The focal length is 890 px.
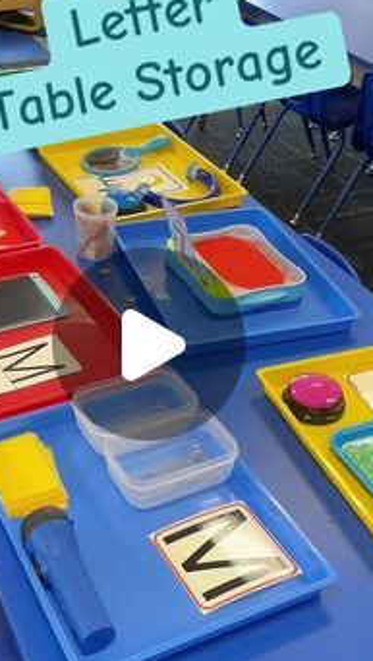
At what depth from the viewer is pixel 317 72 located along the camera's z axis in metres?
0.84

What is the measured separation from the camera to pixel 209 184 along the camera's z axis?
197cm

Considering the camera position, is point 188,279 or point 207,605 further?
point 188,279

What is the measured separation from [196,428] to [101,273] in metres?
0.50

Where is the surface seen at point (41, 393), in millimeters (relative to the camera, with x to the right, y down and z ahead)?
(-222, 96, 1360)

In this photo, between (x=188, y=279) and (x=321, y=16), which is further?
(x=188, y=279)

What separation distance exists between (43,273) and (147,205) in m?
0.30

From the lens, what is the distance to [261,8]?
330cm

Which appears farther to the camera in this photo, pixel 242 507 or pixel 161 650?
pixel 242 507

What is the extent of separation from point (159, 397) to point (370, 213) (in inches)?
94.0

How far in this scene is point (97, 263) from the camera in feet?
5.59

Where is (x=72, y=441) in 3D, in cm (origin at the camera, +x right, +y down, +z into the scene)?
(-16, 16, 128)

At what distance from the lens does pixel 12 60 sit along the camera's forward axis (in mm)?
4733

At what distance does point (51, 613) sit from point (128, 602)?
0.09 m

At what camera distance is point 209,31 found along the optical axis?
0.82 m

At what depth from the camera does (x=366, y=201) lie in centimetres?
361

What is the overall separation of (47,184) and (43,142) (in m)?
1.25

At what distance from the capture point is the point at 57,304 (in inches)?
62.1

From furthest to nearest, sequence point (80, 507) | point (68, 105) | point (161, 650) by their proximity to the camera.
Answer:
point (80, 507) → point (161, 650) → point (68, 105)

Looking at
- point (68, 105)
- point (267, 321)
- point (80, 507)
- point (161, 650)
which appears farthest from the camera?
point (267, 321)

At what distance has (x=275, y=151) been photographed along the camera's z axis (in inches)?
159

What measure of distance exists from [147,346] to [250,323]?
280 millimetres

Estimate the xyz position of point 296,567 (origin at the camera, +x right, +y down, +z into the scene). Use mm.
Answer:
(134, 288, 1088)
